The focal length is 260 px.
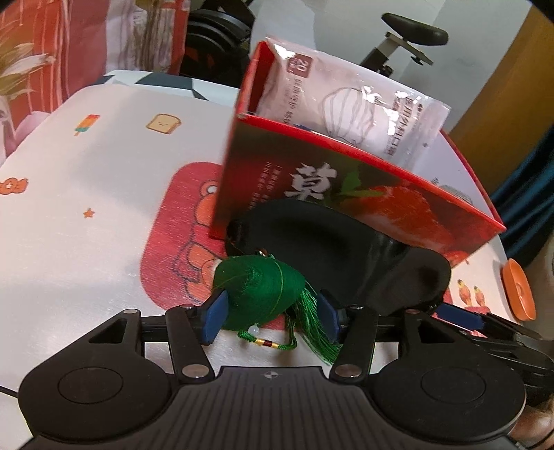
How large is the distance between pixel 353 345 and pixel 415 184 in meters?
0.142

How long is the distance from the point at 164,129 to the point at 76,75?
21.9cm

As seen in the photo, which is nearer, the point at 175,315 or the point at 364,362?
the point at 364,362

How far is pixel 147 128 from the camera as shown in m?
0.288

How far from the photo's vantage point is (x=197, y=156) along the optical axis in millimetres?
285

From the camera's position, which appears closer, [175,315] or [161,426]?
[161,426]

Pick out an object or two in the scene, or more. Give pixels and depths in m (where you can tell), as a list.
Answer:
- printed tablecloth (86, 207): 0.202 m
- green thread-wrapped sachet (258, 290)
- red strawberry box (346, 187): 0.173 m
- orange dish (517, 289)
- black padded eye mask (329, 249): 0.188 m

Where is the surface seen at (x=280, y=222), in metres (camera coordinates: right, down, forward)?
(0.006, -0.007, 0.184)

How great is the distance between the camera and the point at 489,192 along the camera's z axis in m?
0.700

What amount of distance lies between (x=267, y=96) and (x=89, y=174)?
224 mm

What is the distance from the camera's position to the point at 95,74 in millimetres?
318

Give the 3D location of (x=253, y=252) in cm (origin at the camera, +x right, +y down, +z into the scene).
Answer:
(-1.4, 1.4, 19.3)

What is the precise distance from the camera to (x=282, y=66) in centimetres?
25.1

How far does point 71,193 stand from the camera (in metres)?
0.202

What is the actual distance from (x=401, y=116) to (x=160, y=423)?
397 millimetres

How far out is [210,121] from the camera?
33.1 cm

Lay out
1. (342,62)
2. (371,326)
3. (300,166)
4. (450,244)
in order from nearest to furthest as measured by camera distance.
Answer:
(371,326) → (300,166) → (450,244) → (342,62)

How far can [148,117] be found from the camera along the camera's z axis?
0.988ft
